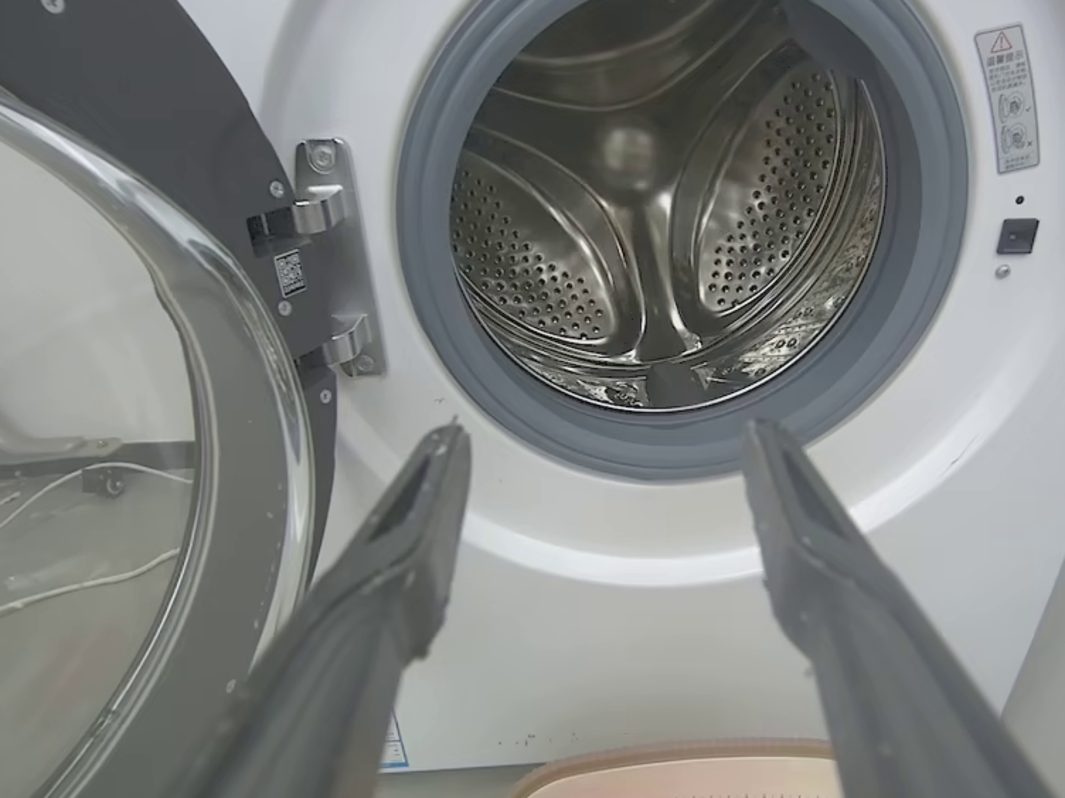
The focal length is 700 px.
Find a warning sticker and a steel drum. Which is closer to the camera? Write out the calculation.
Warning sticker: at (1006, 98), depth ≈ 39.5 cm
Steel drum: at (660, 211), depth ≈ 80.0 cm
Compare the depths: 39.5 < 80.0
Answer: warning sticker
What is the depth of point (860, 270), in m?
0.482
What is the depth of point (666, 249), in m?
0.821
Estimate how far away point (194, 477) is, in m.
0.304
